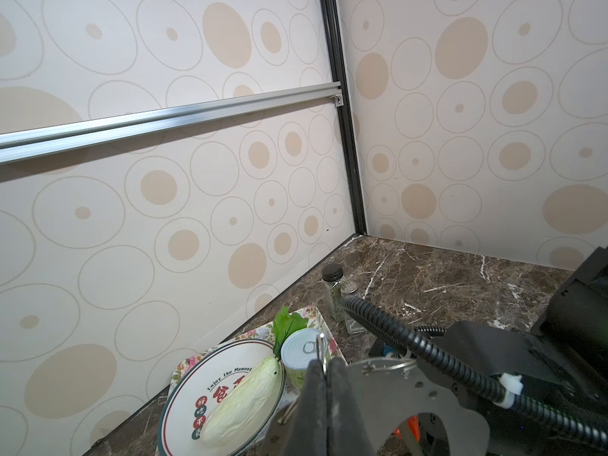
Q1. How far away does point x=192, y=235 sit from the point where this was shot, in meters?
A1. 0.539

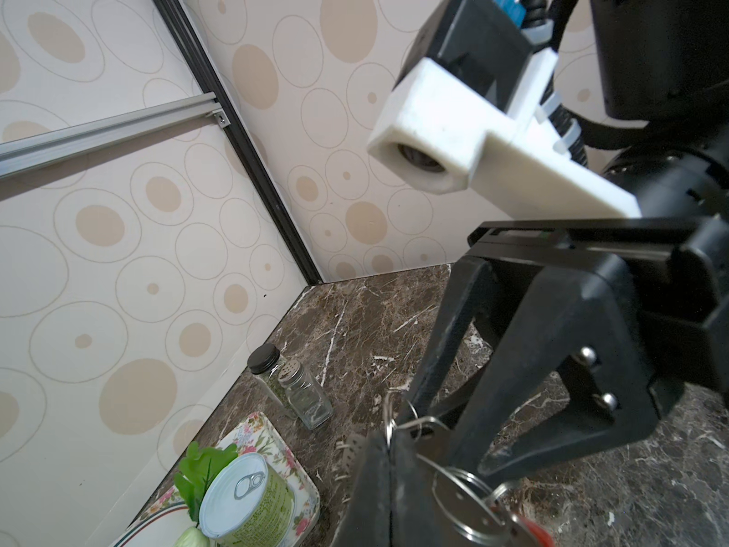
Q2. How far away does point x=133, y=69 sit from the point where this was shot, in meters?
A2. 0.554

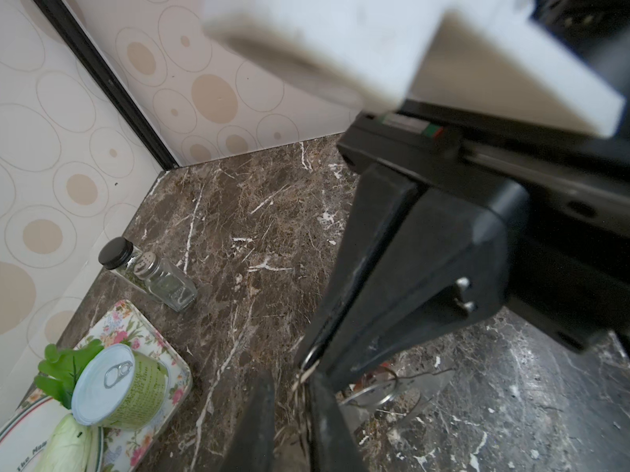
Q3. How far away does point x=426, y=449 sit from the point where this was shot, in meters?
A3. 0.233

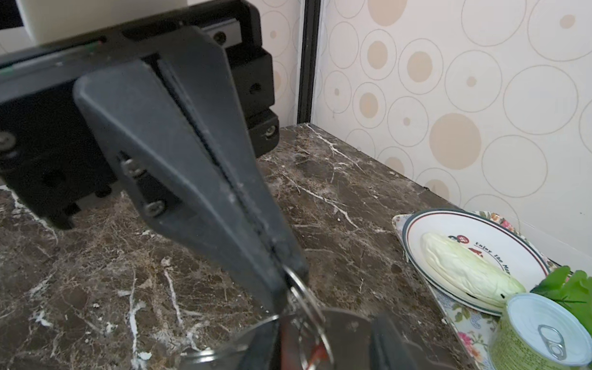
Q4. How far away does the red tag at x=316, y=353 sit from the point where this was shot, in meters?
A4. 0.092

